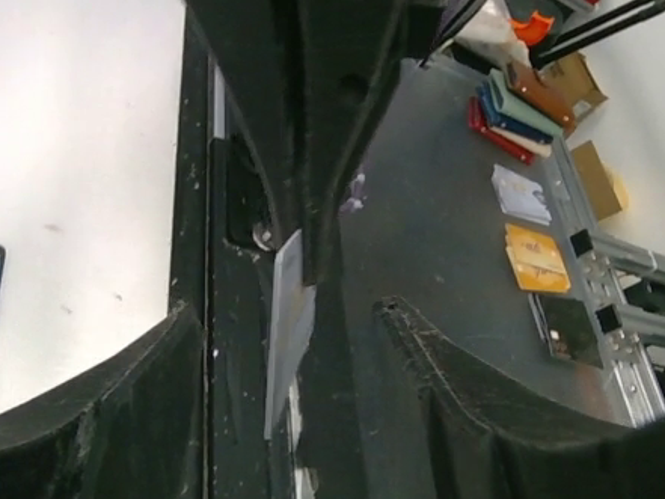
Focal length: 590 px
Prompt: Estimate the distance that separates pixel (659,196) and pixel (154,145). (Unit: centimetres)
Response: approx 247.4 centimeters

Prompt: Guess how far pixel (148,98) is from the lens. (Unit: centimetres)
Response: About 51.3 centimeters.

Prompt: If I'm looking through this camera, how far away is pixel (214,0), in centimetres?
Response: 12.3 centimeters, roughly.

Prompt: Tell me whether pixel (294,463) is closer to the camera than pixel (519,321). Return a boolean.
Response: true

Prompt: Pixel (520,278) — depth, in centimetres?
Response: I'd say 69.4 centimeters.

Prompt: need distance pixel (148,98) to pixel (519,321)
(Unit: centimetres)
Response: Looks like 44.7 centimeters.

Prompt: Please estimate how far pixel (294,463) lies from pixel (214,0). (Unit: centimetres)
Response: Straight line: 36.5 centimeters.

